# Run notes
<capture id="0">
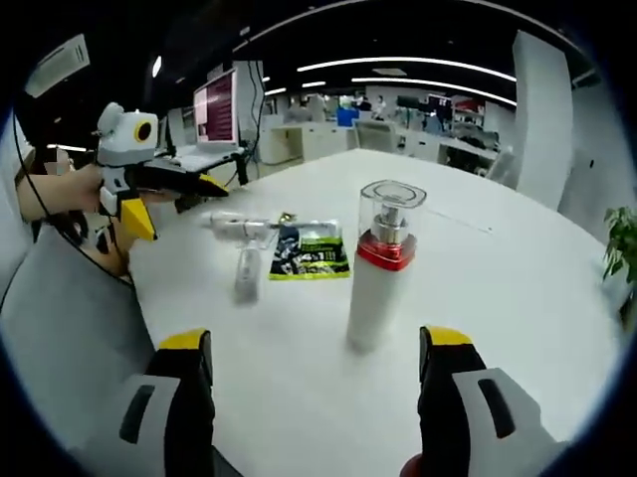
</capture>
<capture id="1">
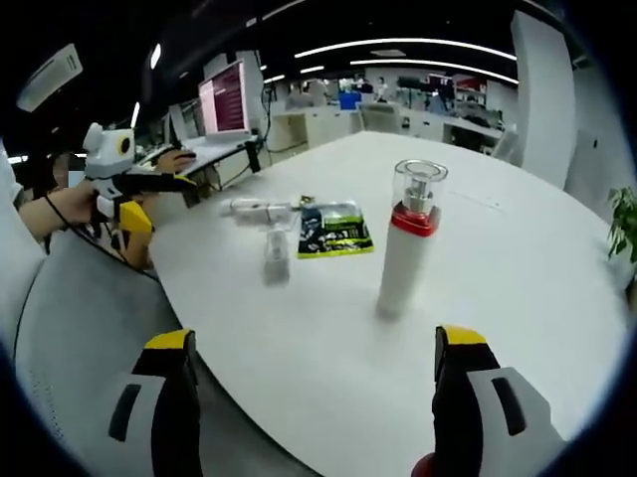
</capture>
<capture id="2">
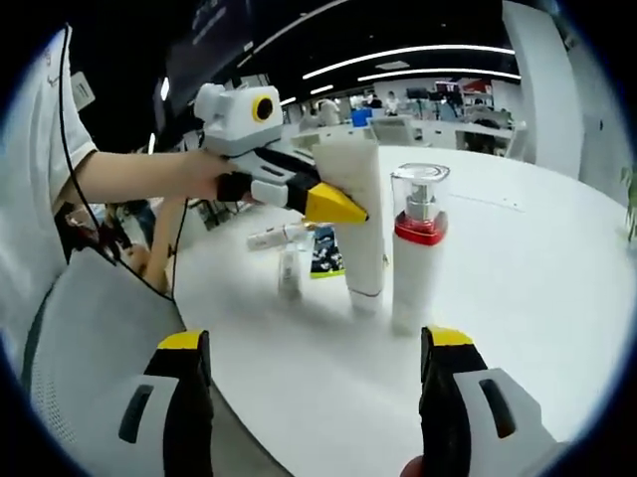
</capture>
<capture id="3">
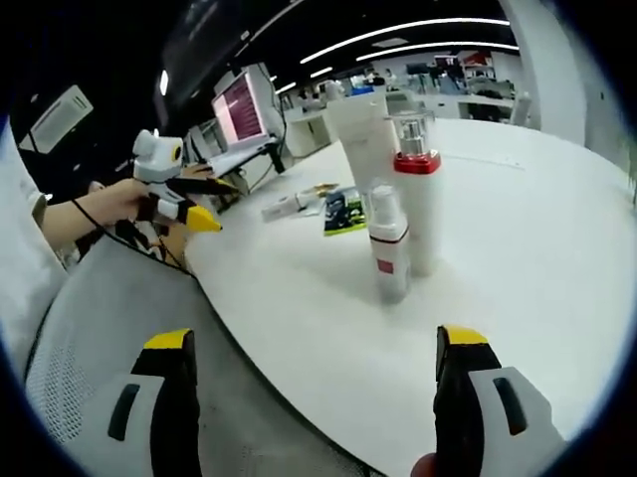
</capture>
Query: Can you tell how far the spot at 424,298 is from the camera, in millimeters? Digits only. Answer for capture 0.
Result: 252
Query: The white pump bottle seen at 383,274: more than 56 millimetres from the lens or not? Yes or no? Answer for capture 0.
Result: yes
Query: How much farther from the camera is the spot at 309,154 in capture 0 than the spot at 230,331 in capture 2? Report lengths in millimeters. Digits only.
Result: 2674
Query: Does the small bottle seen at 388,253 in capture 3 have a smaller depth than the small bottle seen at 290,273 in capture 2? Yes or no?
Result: yes
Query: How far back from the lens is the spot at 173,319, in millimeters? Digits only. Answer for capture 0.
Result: 236
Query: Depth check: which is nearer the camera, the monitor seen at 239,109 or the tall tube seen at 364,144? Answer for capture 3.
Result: tall tube
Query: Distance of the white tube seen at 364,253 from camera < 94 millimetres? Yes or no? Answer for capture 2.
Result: no
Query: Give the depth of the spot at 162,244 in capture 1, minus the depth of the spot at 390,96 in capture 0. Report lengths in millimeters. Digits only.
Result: -4148
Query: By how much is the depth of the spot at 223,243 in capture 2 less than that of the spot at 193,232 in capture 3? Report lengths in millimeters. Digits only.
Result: 96
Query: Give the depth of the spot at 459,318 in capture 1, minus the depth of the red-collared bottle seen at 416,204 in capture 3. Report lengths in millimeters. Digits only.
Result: 36
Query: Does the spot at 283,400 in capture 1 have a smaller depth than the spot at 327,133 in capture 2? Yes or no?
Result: yes
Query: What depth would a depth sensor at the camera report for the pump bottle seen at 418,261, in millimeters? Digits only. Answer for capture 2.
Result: 145
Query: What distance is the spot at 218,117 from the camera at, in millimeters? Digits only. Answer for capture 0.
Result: 524
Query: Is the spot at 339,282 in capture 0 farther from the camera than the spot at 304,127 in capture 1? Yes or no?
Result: no
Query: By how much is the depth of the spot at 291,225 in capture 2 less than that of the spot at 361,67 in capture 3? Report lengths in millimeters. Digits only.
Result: 3639
